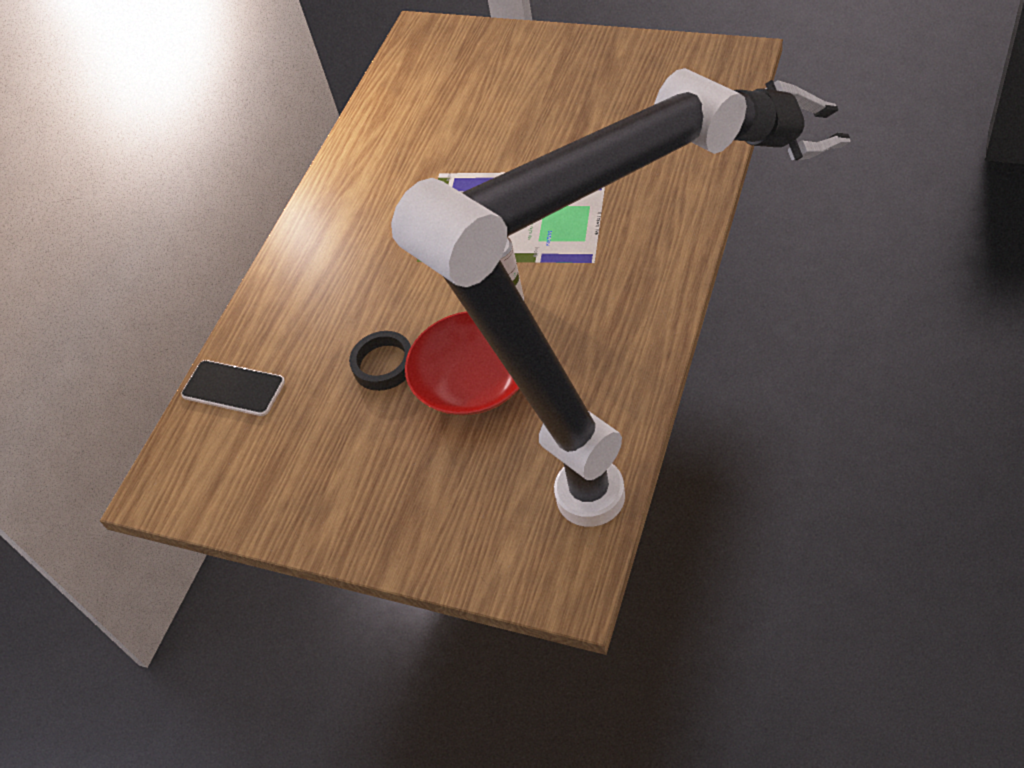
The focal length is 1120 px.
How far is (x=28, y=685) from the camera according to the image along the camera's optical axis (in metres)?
2.269

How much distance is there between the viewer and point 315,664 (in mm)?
2201

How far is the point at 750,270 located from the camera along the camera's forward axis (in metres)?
2.632

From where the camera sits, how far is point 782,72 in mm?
3029

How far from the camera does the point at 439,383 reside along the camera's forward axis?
5.528 feet

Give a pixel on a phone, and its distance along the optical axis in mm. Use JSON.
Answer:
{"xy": [233, 387], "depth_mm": 1738}

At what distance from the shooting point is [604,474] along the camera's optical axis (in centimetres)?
146.3

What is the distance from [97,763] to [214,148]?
120.8cm

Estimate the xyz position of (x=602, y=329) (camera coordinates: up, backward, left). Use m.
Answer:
(0.083, -1.706, -0.138)

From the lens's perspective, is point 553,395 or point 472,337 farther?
point 472,337

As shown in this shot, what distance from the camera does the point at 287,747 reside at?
2.108m

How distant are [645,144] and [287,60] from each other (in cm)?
141.0

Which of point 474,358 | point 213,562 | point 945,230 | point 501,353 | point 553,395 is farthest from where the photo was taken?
point 945,230

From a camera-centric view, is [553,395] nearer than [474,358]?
Yes

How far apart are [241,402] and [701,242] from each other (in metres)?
0.765

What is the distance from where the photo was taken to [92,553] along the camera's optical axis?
2025mm

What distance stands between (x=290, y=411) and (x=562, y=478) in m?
0.455

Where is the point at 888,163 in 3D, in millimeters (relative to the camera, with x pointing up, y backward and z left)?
(547, -2769, -935)
